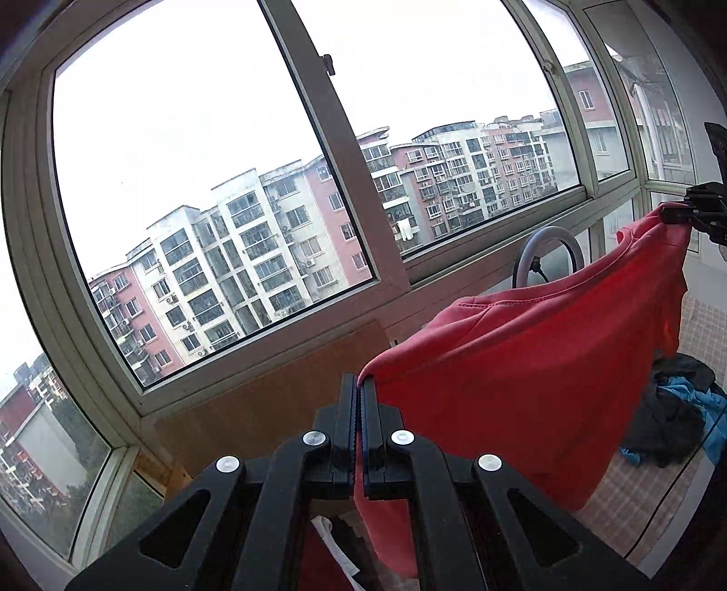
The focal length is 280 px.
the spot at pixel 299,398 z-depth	48.0 centimeters
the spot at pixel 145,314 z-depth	43.3 centimeters
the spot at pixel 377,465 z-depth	7.1 centimeters
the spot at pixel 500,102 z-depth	54.1 centimeters
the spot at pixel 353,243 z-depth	51.2 centimeters
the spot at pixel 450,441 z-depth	13.5 centimeters
